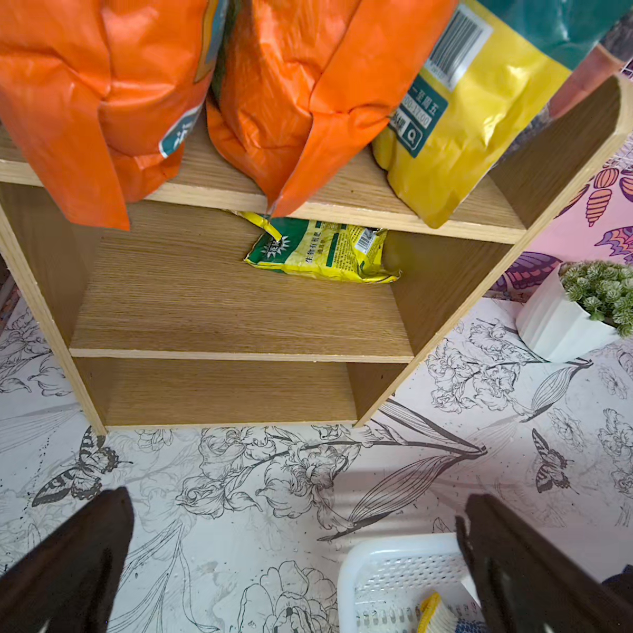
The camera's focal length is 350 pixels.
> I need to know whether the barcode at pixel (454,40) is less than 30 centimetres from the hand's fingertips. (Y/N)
Y
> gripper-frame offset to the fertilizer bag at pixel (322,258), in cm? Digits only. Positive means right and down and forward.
(+2.2, +2.5, +26.6)
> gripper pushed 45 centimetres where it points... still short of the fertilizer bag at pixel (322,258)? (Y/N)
N
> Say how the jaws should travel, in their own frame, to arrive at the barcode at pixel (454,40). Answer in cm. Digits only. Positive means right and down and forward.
(+7.1, -11.8, +13.5)
